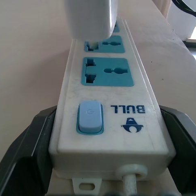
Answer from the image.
Which of the spot at <122, 103> or the spot at <138, 153> is the shorter distance from the camera? Answer in a sentence.
Of the spot at <138, 153> and the spot at <122, 103>, the one nearer the lens is the spot at <138, 153>.
What is the direct line distance between the switch @ <90, 117> and the white charger @ <90, 16>? Answer in a sentence.
Measured point to point, the switch @ <90, 117> and the white charger @ <90, 16> are 51 mm apart.
Could you tell me how far apart the spot at <104, 116> and the spot at <68, 120> really are? Answer in a sentence.
The actual distance between the spot at <104, 116> and the spot at <68, 120> is close to 18 mm.
Find the depth of the spot at <104, 116>. Answer in a sentence.
The camera's distance to the spot at <104, 116> comes out to 81 mm.
Which of the spot at <21, 73> and the spot at <174, 165> is at the front, depth-wise? Answer in a sentence.
Looking at the spot at <21, 73> and the spot at <174, 165>, the camera sits closer to the spot at <174, 165>.
Give me the direct distance from the spot at <138, 153> to the spot at <122, 103>. Answer in a sentence.
The distance of the spot at <138, 153> from the spot at <122, 103> is about 29 mm.
What's the depth of the spot at <68, 120> in this frame? Answer in a sentence.
Looking through the camera, the spot at <68, 120> is about 81 mm away.
Looking at this photo, what's the depth of the white charger @ <90, 16>? Answer in a sentence.
Seen from the camera, the white charger @ <90, 16> lies at a depth of 81 mm.
